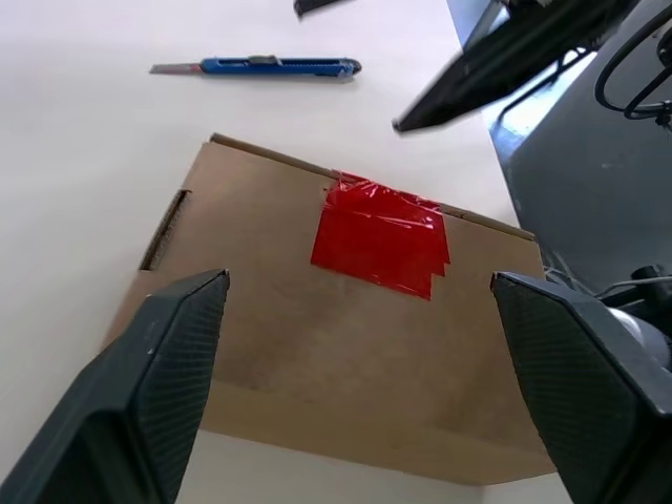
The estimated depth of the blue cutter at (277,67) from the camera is 27.7 cm.
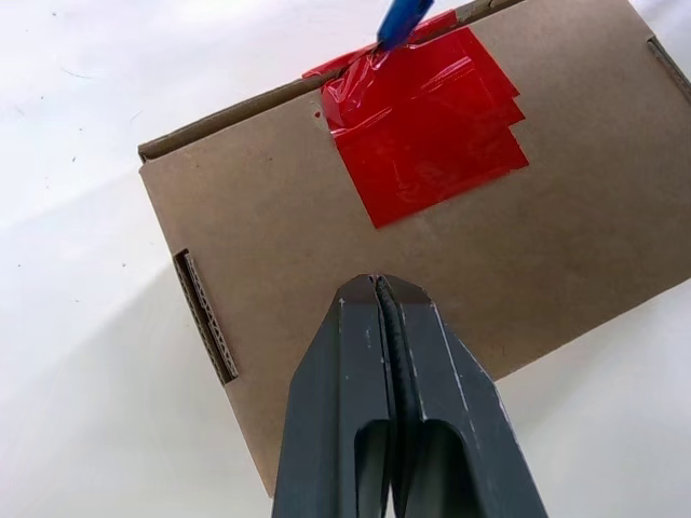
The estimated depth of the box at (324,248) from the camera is 10.6 cm.
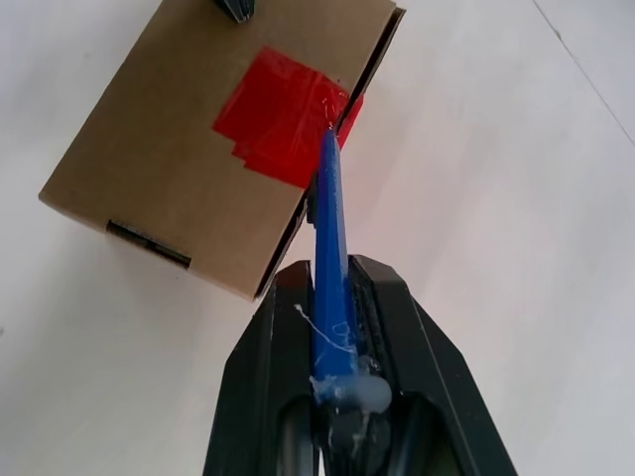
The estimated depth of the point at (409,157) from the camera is 22.8 cm.
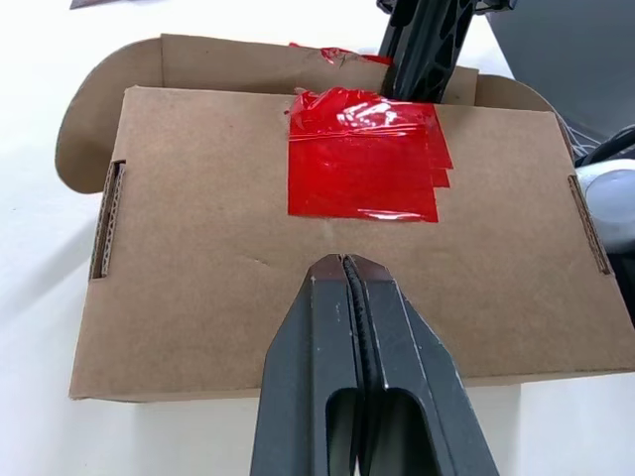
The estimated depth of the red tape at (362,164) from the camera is 12.5 cm.
